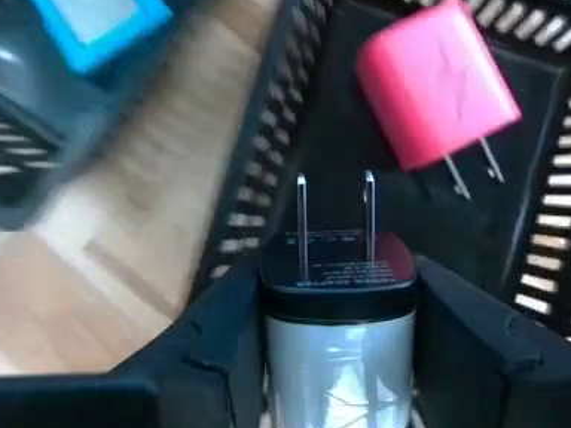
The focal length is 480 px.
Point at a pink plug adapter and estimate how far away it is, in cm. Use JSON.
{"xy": [437, 83], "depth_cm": 13.3}
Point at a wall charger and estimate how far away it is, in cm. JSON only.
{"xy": [341, 324], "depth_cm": 8.3}
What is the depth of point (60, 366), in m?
0.162
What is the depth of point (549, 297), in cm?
15.1
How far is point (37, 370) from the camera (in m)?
0.162
